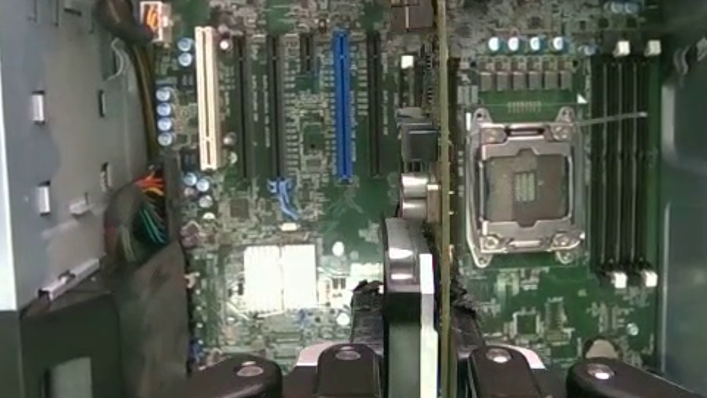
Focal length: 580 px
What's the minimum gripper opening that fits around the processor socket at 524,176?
~7.7 cm
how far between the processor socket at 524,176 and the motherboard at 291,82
~15.9 cm
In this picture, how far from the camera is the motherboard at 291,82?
~36.2 cm
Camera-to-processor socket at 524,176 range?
~37.2 cm
